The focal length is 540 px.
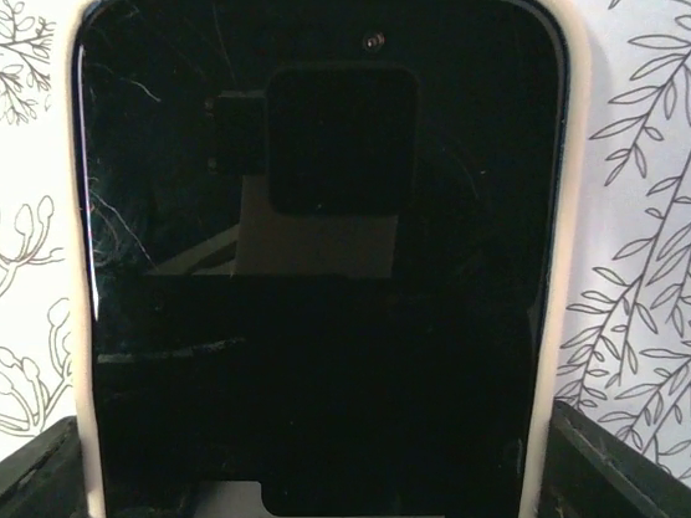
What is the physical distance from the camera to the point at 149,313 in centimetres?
8.4

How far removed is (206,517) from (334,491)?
0.89 inches

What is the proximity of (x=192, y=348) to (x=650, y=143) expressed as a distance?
0.273ft

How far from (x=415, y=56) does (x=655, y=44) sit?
1.61 inches

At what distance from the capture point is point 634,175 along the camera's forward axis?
0.094 m

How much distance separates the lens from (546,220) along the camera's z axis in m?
0.087

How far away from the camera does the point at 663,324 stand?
0.329 ft

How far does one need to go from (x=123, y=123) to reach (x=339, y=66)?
0.111ft

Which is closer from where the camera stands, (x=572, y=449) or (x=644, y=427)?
(x=572, y=449)

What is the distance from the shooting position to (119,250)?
0.081 meters

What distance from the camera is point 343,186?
82mm

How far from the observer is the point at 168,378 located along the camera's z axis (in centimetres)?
8.6

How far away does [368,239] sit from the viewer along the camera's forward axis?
0.084 metres

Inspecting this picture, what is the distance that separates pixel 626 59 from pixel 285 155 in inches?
2.27

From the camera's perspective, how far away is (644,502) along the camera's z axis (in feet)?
0.210

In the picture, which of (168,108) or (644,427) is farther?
(644,427)

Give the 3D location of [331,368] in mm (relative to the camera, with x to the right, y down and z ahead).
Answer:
(-3, 18, 88)

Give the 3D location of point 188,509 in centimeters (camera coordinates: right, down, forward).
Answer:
(-2.7, 4.3, 9.0)

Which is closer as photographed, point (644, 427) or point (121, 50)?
point (121, 50)

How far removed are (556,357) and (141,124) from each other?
0.077 meters

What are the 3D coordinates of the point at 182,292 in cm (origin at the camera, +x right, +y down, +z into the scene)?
(-2.6, 0.5, 8.3)
